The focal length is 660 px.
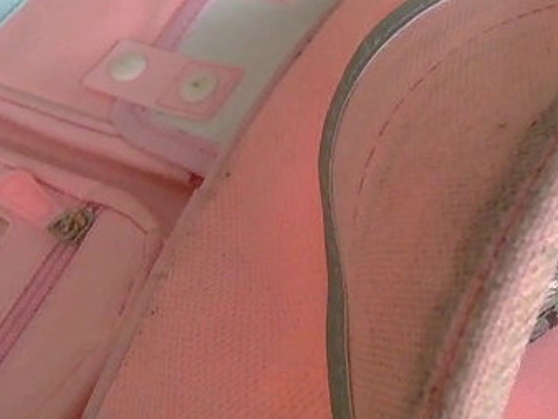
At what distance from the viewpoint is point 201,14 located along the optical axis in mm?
275

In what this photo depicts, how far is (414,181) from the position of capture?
0.265 feet

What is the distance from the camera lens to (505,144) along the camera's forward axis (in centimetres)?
6.8

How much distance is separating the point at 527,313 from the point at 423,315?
0.036 ft

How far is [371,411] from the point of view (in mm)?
67

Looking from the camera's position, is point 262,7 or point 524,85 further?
point 262,7

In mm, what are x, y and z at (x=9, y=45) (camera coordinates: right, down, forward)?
(-107, -65, 283)

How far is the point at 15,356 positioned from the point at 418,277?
19.5 cm

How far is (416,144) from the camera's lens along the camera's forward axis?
86mm

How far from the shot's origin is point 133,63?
269mm

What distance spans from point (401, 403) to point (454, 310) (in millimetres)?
10

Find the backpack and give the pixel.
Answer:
[229,340]

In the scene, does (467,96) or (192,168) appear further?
(192,168)

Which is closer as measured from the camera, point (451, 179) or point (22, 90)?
point (451, 179)

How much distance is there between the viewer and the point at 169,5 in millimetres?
281

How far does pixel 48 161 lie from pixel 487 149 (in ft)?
0.73

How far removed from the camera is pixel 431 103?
8.9cm

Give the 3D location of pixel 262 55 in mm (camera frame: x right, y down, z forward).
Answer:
(-6, -59, 257)
